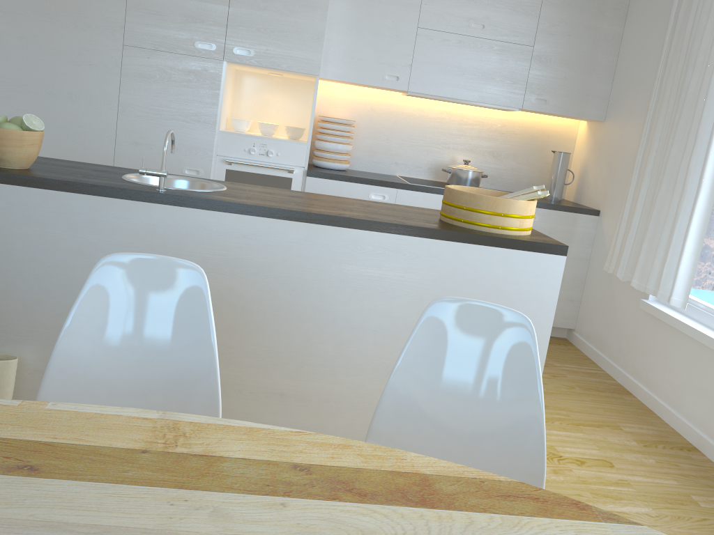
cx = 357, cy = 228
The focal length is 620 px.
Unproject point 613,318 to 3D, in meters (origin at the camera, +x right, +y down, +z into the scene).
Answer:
(1.60, 0.56, 3.85)

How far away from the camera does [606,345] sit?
389cm

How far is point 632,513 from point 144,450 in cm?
205

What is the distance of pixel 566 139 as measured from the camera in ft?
15.4

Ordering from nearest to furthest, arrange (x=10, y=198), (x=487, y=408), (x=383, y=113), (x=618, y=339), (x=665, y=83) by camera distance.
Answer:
(x=487, y=408)
(x=10, y=198)
(x=665, y=83)
(x=618, y=339)
(x=383, y=113)

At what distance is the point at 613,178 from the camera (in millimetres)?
4076

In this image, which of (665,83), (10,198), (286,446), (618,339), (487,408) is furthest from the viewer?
(618,339)

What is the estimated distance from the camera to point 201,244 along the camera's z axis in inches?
86.4

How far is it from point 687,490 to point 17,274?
274 centimetres

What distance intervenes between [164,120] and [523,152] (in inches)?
102

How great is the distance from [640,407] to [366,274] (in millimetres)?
2030

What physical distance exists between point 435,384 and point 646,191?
2.56 m

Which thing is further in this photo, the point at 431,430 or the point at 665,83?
the point at 665,83

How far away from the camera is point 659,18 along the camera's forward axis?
3774 mm

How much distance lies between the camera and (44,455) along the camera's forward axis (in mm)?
927

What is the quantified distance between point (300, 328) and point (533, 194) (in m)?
1.01

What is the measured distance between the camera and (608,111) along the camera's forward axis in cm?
425

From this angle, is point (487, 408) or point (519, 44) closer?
point (487, 408)

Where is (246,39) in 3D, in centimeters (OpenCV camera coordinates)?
(-68, -117, 380)

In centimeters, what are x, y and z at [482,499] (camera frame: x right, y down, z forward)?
(20, 43, 98)

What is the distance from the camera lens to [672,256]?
3.19 metres

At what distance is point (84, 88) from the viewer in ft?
12.4

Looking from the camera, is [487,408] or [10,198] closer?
[487,408]
